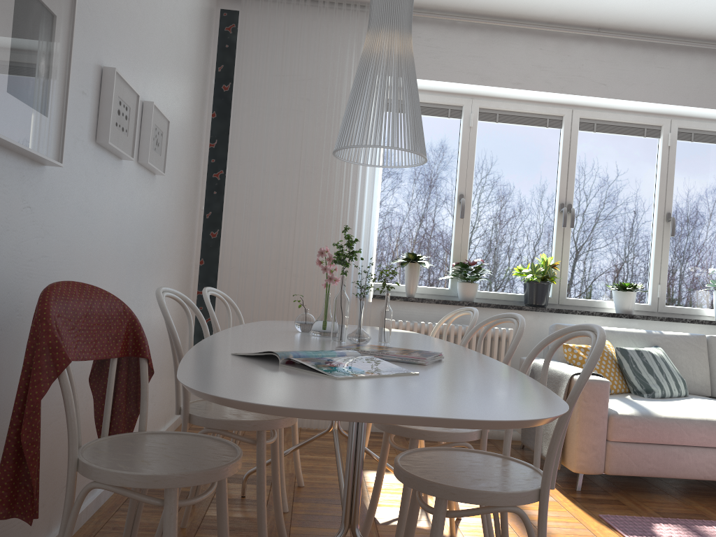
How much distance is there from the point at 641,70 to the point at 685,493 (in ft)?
9.35

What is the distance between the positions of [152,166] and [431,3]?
7.81ft

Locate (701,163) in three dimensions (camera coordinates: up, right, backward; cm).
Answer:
(87, 260, -470)

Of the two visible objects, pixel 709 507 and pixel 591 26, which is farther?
pixel 591 26

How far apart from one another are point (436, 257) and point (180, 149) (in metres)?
1.98

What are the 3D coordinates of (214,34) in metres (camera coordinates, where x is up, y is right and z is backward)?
(1.66, -0.97, -4.20)

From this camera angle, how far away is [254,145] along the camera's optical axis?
13.6ft

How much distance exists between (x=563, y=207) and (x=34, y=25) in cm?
379

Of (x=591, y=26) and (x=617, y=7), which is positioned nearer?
(x=617, y=7)

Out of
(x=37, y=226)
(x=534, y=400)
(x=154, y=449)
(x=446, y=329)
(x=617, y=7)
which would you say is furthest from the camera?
(x=617, y=7)

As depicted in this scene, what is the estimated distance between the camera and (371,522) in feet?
7.70

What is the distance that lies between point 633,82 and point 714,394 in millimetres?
2205

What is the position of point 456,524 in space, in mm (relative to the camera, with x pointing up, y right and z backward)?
(-1042, 420, -2631)

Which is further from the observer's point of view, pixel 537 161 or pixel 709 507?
pixel 537 161

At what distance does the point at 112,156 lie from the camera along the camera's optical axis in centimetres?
238

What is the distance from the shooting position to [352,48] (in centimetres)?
418

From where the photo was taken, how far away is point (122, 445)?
1.61 metres

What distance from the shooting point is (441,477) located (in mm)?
1545

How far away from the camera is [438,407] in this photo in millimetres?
1062

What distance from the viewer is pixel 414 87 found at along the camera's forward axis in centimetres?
186

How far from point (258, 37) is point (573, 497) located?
11.1ft

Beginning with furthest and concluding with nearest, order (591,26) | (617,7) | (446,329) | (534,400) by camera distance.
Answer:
(591,26) → (617,7) → (446,329) → (534,400)

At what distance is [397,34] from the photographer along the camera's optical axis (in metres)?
1.84
